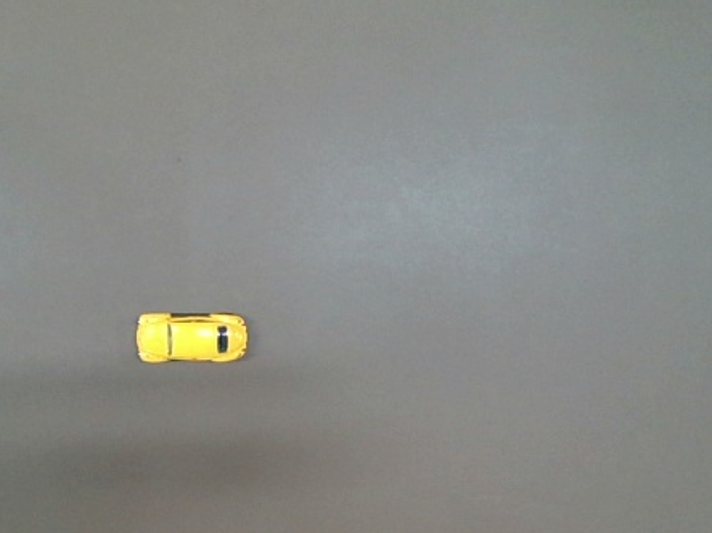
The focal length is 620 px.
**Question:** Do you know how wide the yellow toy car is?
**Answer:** 0.043 meters.

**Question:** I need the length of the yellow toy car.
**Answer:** 0.105 meters.

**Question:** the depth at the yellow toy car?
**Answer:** 0.576 meters.

